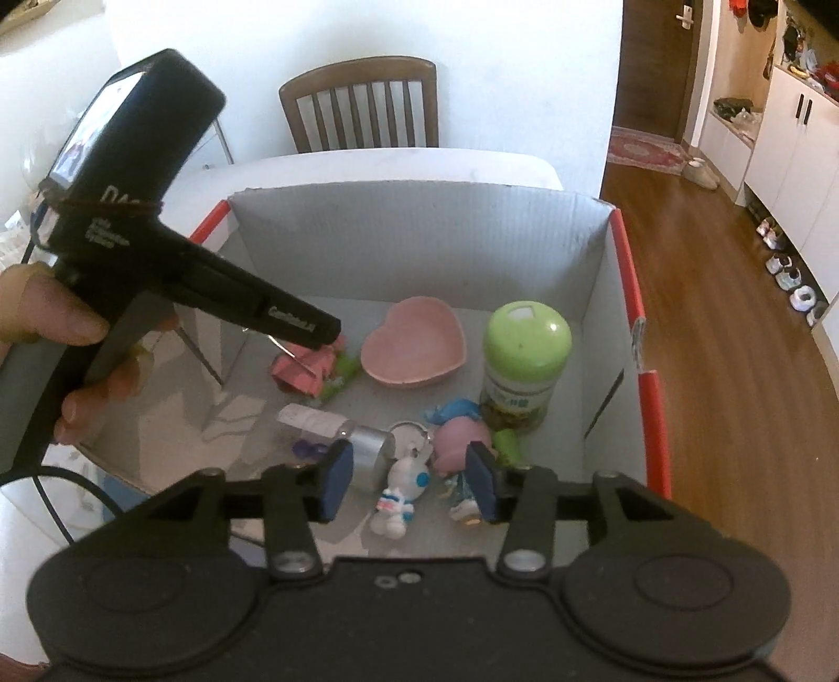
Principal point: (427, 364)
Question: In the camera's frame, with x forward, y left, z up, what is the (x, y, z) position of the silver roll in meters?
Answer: [0.204, 0.023, -0.047]

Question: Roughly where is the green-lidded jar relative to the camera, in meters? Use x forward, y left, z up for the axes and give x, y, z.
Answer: [0.178, -0.053, 0.001]

